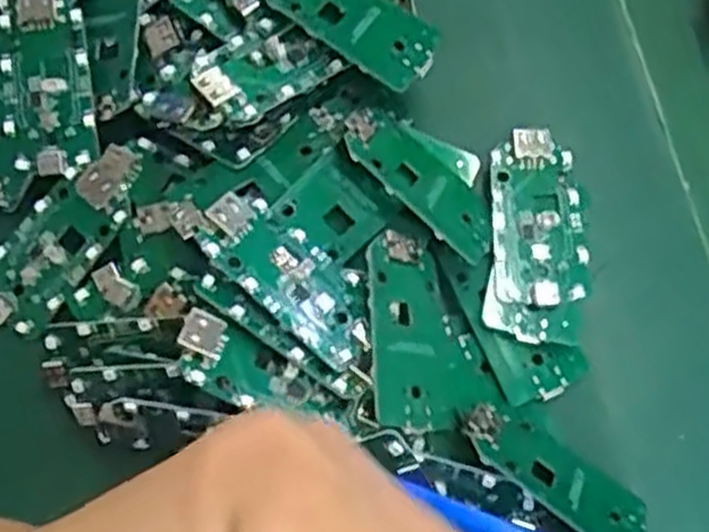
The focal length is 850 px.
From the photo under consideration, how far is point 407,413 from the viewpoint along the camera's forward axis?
25.4 centimetres

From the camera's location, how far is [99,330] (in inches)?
10.57

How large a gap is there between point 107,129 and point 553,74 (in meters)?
0.164

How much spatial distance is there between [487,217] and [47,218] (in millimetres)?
153

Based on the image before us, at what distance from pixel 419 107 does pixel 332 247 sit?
0.224ft

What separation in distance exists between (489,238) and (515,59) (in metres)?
0.076

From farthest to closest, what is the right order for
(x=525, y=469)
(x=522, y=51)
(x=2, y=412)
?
1. (x=522, y=51)
2. (x=2, y=412)
3. (x=525, y=469)

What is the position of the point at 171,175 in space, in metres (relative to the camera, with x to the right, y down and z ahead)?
(-0.064, -0.032, 0.297)

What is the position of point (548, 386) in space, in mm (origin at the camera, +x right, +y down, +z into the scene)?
(63, 39, 277)

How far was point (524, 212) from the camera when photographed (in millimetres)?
292

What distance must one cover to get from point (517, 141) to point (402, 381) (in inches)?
3.91

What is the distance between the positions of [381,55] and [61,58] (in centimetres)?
11.1

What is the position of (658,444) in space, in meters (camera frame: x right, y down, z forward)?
(0.101, 0.059, 0.281)

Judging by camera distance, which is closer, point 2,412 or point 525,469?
point 525,469

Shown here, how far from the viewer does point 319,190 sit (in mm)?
277

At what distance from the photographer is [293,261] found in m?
0.265

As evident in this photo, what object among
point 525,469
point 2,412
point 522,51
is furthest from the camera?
point 522,51

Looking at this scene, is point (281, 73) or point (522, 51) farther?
point (522, 51)

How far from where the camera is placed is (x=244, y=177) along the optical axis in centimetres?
28.4

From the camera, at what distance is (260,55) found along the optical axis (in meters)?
0.289

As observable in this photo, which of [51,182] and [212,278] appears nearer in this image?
[212,278]

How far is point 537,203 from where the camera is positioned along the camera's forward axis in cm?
29.4

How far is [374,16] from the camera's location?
0.293 m
